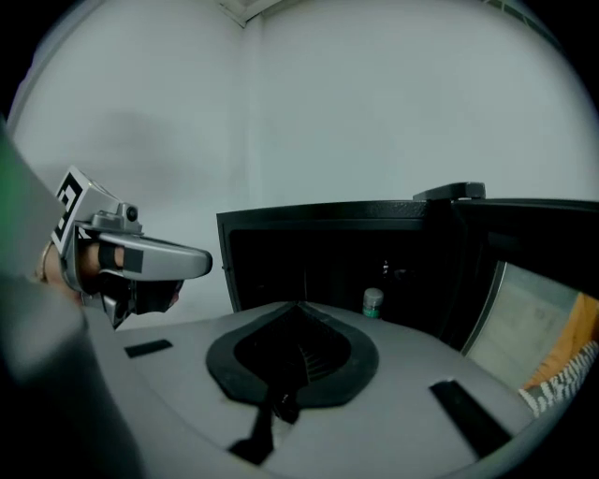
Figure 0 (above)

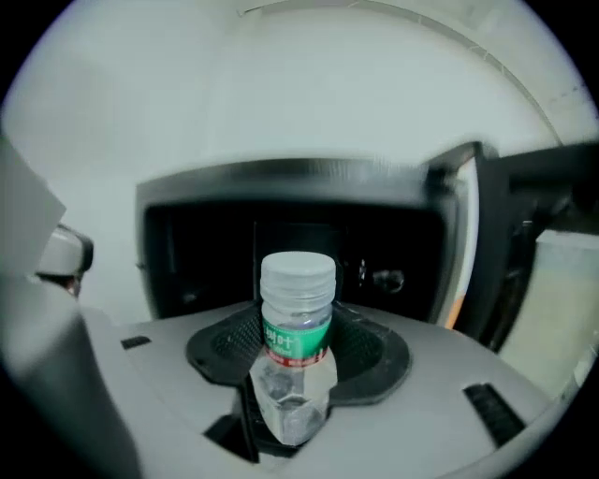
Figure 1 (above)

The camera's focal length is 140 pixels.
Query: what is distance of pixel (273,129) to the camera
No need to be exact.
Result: 0.44 metres
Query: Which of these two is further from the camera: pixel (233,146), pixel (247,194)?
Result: pixel (233,146)
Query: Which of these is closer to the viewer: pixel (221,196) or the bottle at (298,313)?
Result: the bottle at (298,313)
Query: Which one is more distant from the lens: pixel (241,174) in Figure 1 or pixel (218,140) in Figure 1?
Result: pixel (218,140) in Figure 1
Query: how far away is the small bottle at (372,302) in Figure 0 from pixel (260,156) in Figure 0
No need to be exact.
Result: 0.69 metres
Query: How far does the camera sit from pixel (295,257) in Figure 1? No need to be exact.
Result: 0.09 metres
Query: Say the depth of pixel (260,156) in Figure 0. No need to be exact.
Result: 0.60 metres
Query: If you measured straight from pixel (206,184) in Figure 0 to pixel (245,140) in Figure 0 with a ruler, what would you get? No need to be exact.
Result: 0.27 metres
